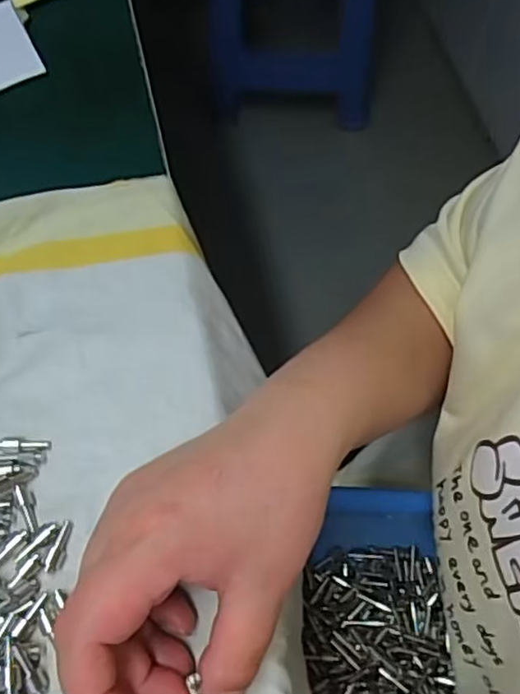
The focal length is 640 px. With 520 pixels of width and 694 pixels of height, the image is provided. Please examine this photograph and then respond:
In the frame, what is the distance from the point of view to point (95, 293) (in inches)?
12.85

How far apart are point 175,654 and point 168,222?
0.219 metres

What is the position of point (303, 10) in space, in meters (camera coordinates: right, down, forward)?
(0.083, -0.664, 1.404)

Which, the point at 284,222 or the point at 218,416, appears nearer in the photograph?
the point at 218,416

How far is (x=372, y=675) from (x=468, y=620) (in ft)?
0.391

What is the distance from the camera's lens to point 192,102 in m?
1.554

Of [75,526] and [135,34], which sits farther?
[135,34]

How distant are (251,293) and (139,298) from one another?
5.645 ft

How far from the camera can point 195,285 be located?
0.334m

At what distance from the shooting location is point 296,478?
22.5 centimetres

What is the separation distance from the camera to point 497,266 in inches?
10.33

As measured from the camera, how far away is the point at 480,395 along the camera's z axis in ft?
0.971

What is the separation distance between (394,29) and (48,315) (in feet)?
4.618

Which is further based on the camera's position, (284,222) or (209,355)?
(284,222)

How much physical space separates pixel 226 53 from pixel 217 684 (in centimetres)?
145.2

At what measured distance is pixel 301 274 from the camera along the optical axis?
205.6 centimetres

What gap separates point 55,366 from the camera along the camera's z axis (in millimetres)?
305

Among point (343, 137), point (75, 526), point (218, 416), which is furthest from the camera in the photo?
point (343, 137)

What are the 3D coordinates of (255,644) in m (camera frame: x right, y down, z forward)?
(-0.002, 0.107, 0.216)

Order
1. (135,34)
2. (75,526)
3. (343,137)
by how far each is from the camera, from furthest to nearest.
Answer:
1. (343,137)
2. (135,34)
3. (75,526)

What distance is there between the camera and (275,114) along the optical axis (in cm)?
159.7

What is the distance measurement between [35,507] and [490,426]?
0.197m

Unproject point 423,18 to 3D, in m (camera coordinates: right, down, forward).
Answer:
(0.348, -0.693, 1.514)
